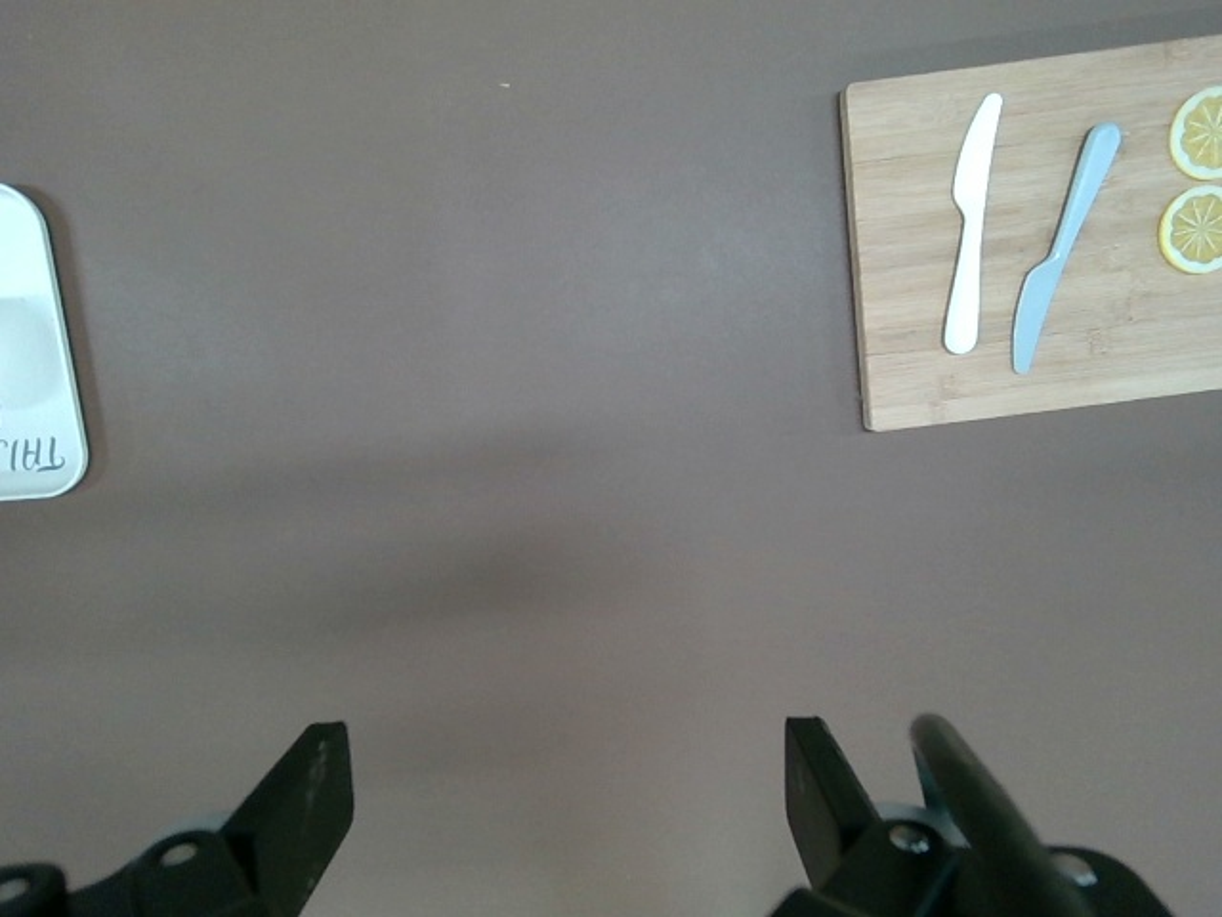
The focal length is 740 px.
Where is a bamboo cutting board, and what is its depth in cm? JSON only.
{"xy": [917, 344], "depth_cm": 52.0}
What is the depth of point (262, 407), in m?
0.534
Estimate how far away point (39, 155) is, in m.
0.505
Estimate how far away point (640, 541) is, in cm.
55.2
